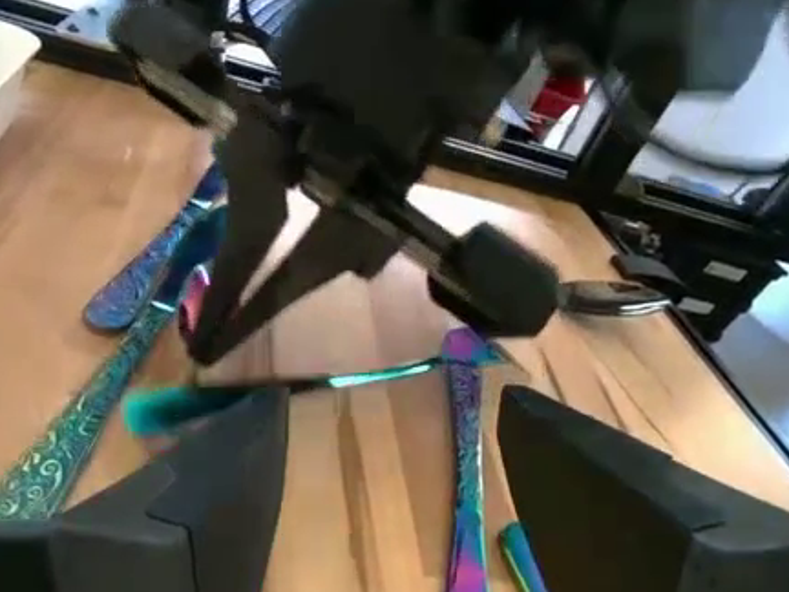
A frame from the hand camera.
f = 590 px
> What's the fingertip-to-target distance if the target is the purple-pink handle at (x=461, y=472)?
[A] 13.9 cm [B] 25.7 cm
A
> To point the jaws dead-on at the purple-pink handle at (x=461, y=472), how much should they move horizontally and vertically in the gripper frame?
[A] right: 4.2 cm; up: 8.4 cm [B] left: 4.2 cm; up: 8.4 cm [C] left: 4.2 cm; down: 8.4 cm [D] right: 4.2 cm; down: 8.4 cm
D
